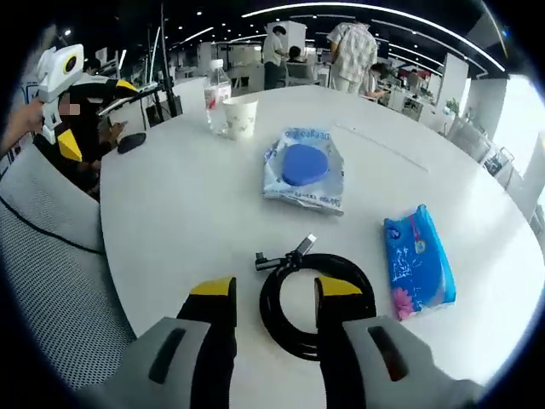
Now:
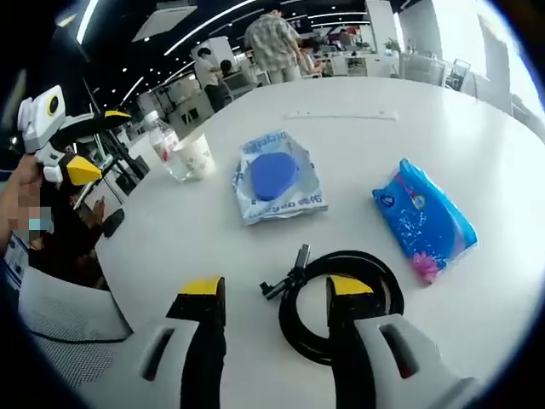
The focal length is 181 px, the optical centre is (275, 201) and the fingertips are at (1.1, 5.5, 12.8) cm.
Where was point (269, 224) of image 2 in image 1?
[285, 206]
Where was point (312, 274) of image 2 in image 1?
[305, 265]
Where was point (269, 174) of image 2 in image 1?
[301, 162]
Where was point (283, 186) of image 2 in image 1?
[309, 178]
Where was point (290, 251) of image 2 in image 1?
[295, 237]
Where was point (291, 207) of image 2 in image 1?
[312, 199]
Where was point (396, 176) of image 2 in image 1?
[410, 216]
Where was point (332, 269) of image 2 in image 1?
[325, 269]
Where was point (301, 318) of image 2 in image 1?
[281, 302]
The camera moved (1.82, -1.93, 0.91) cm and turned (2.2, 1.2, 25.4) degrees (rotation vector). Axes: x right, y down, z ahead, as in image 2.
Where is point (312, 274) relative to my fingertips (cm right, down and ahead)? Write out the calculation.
Same point in image 1: (305, 265)
Lens distortion: too large to triangulate
Depth ≈ 15.7 cm
Right of the camera ≈ 3.4 cm
Down from the camera ≈ 6.9 cm
From the fingertips = (right, down, depth) − fingertips = (3.4, 6.9, 15.7) − (1.1, 5.5, 12.8) = (2.3, 1.4, 2.9) cm
Is that point where the fingertips would close? no
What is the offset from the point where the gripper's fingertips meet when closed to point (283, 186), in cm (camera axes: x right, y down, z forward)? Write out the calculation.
Same point in image 1: (309, 178)
Lens distortion: small
Corrected for the turn = (309, 178) rotated by (-2.2, -1.2, -25.4) degrees = (294, 173)
Disparity in y = 173 − 186 = -13 px
Pixels from centre = 173 − 201 = -28 px
Depth = (focal length × move down − pixels from centre × move ahead) / disparity = (181 × (-1.93) − (-28) × 0.91) / (-13) = (-349.33 − (-25.48)) / (-13) = -323.85 / (-13) = 24.9 cm
Right of the camera = (x − centre x) × depth / focal length = (283 − 275) × 24.9 / 181 = 1.1 cm
Down from the camera = (y − centre y) × depth / focal length = (186 − 201) × 24.9 / 181 = -2.1 cm
From the fingertips = (right, down, depth) − fingertips = (1.1, -2.1, 24.9) − (1.1, 5.5, 12.8) = (0.0, -7.6, 12.1) cm
Is that point where the fingertips would close? no
